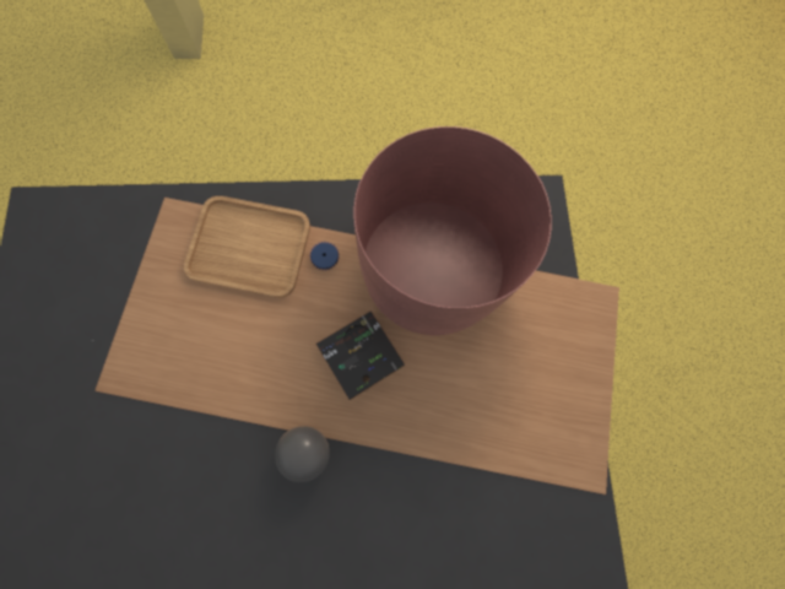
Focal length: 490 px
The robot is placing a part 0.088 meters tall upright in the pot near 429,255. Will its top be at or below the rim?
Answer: yes
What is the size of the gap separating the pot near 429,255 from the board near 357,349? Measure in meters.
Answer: approx. 0.011 meters
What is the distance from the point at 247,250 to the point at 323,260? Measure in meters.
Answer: approx. 0.112 meters
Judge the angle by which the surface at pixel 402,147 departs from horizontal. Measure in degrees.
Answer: approx. 90°
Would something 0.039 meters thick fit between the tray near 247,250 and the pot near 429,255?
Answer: yes
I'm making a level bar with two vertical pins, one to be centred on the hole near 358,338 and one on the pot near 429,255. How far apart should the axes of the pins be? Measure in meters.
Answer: approx. 0.154 meters
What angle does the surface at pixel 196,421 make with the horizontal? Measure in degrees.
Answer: approx. 0°
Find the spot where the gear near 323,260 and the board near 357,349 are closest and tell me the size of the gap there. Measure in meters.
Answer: approx. 0.086 meters
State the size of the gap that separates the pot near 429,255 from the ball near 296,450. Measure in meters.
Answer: approx. 0.172 meters
